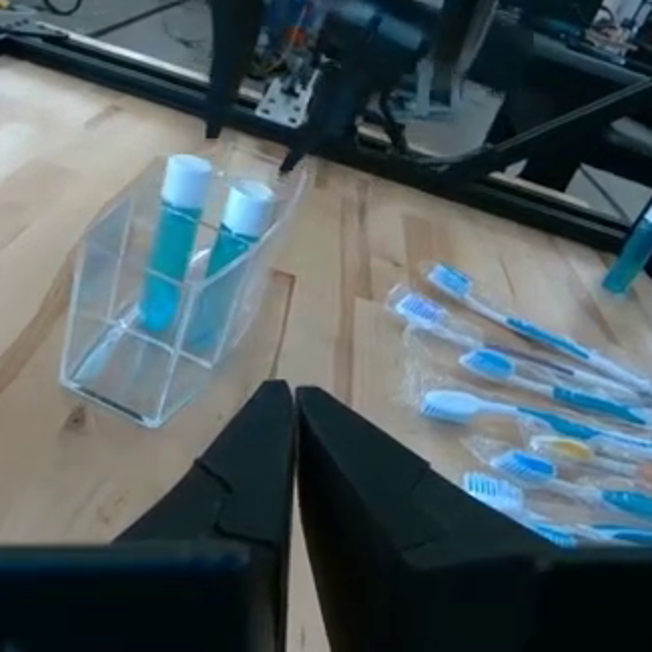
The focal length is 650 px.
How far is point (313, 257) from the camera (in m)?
0.553
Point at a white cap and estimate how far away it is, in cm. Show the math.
Pixel: (185, 181)
Edges: (181, 208), (192, 157)
Span in the image = √((192 − 181)² + (208 − 157)²) = 52 px
Physical span ≈ 2.8 cm
Distance from the camera = focal length × physical span / span in the image = 650 × 2.8 / 52 = 35.0 cm
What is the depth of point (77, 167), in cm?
60.4
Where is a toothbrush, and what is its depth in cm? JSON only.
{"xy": [454, 408], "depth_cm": 38.9}
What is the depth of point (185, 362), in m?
0.375
